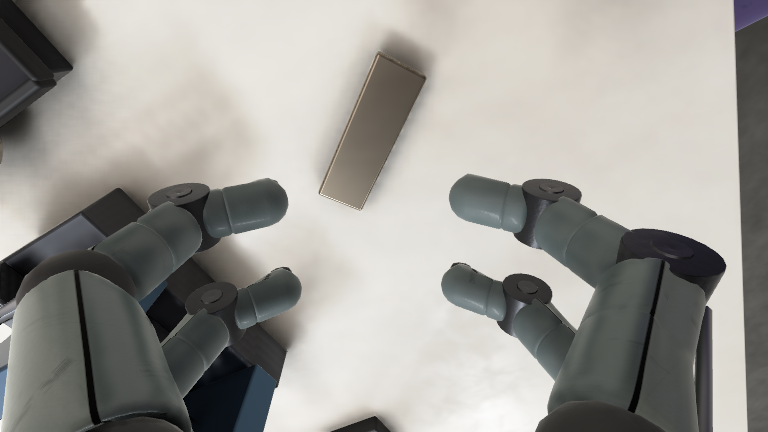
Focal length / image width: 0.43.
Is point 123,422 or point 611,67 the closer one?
point 123,422

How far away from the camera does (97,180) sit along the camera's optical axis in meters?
0.220

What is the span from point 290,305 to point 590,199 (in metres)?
0.212

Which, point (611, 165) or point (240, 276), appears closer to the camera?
point (611, 165)

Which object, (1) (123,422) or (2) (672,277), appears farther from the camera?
(2) (672,277)

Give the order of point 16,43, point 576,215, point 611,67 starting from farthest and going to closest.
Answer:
point 611,67 > point 16,43 > point 576,215

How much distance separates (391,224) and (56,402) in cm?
20.6

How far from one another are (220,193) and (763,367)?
7.569 ft

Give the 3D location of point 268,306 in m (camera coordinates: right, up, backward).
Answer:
(-0.040, -0.031, -0.120)

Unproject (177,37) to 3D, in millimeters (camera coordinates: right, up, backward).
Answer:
(-109, 94, -183)

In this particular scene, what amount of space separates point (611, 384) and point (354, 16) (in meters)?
0.190

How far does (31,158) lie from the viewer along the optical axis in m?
0.212

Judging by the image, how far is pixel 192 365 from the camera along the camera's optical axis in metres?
0.098

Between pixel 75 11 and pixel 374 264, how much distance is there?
0.221m

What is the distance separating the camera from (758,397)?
1.617 meters

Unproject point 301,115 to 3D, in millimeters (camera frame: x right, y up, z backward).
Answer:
(-49, 59, -204)

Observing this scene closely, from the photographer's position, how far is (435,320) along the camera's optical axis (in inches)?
11.36

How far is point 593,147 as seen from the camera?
21.9cm

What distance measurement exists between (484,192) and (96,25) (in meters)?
0.214

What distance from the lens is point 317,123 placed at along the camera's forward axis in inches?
8.14

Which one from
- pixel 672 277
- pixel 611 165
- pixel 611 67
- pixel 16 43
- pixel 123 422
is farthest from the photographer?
pixel 611 165

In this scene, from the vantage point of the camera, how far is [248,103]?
200 millimetres

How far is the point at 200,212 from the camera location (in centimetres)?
9.8
